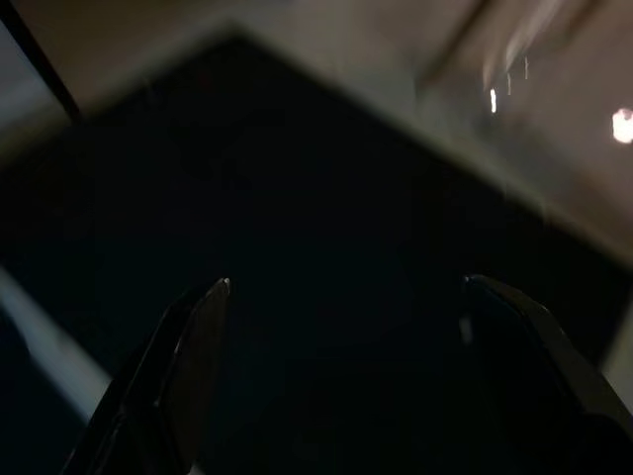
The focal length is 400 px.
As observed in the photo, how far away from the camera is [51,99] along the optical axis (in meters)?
0.913

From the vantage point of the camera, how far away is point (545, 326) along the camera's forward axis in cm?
8.0

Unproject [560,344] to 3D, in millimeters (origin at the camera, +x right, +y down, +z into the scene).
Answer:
(46, 21, 75)

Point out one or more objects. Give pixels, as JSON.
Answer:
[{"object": "tile floor", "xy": [553, 128]}]

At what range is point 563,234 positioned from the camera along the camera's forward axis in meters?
0.889

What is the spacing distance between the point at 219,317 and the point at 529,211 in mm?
961

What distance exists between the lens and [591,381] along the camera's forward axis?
6.9cm

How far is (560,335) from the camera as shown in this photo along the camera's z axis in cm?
7.8

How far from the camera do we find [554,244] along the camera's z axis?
0.873 m

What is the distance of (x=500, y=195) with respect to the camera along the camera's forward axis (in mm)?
936

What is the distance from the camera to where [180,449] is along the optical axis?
75mm

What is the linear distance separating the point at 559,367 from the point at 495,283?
0.031 m

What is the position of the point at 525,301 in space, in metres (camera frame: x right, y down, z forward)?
(0.046, 0.015, 0.088)

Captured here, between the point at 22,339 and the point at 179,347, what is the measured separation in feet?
2.649
